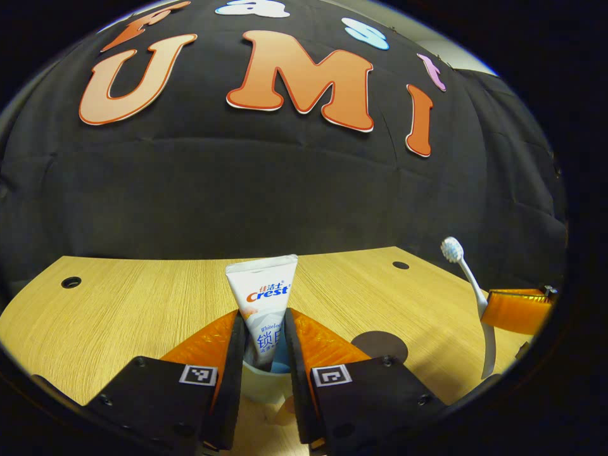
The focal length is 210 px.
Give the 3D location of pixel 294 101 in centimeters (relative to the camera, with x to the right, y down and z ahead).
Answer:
(-0.4, -31.8, 36.2)

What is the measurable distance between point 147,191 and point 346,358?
1.487ft

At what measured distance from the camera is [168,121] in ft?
0.92

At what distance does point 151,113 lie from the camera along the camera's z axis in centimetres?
25.3

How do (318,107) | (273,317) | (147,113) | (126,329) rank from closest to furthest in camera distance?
(273,317) < (126,329) < (147,113) < (318,107)

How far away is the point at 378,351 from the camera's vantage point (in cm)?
24.3

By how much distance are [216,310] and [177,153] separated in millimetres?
353

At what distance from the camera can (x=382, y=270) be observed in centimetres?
52.8

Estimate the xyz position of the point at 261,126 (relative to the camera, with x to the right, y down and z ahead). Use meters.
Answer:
(-0.080, -0.243, 0.367)

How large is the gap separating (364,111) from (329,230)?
0.38 m

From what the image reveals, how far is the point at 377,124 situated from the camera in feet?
1.51

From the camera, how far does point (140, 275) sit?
0.32 meters

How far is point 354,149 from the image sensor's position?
47.1cm

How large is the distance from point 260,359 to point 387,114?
655 millimetres

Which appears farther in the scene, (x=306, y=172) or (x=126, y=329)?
(x=306, y=172)

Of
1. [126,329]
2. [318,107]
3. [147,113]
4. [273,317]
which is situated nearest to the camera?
[273,317]

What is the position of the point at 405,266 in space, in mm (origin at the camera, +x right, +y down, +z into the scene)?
(321, 133, 561)

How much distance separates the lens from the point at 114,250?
324 mm

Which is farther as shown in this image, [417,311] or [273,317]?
[417,311]

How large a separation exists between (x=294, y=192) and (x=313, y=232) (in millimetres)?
131

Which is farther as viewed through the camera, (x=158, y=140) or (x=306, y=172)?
(x=306, y=172)

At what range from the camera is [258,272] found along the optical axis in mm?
105

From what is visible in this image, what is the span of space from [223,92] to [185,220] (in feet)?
1.09
